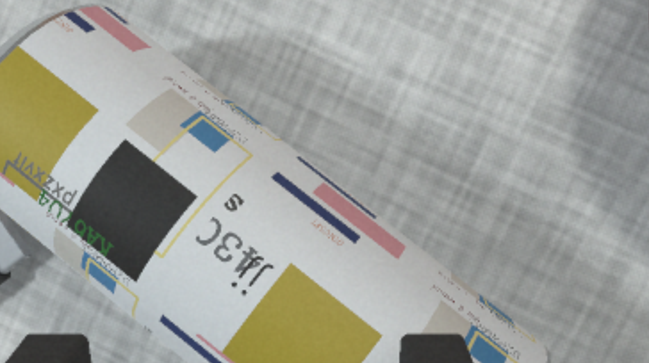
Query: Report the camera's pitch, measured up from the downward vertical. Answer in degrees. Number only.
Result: 7
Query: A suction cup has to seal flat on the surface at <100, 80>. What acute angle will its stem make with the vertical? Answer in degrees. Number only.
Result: 35
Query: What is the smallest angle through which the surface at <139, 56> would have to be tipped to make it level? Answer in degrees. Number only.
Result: 62
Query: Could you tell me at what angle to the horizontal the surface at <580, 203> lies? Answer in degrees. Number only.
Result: 0
